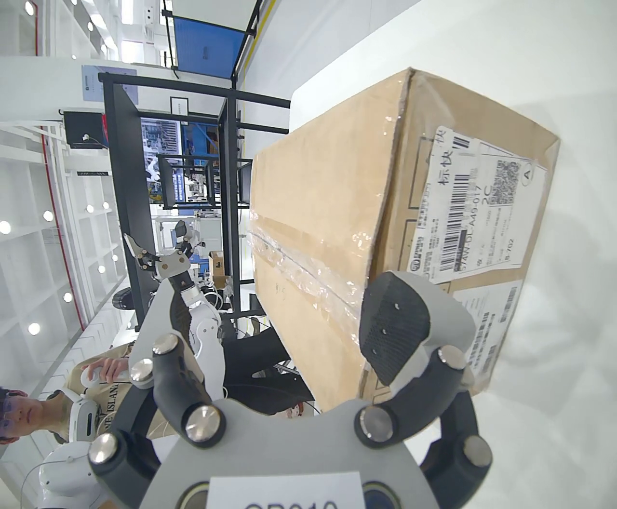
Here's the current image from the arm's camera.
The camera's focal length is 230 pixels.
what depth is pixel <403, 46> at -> Close to 27.5 centimetres.
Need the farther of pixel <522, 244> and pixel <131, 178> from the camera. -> Farther: pixel <131, 178>
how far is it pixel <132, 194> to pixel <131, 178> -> Around 5.3 centimetres.
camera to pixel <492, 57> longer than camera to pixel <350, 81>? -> No.
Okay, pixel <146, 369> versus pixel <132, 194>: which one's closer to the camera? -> Should be pixel <146, 369>.
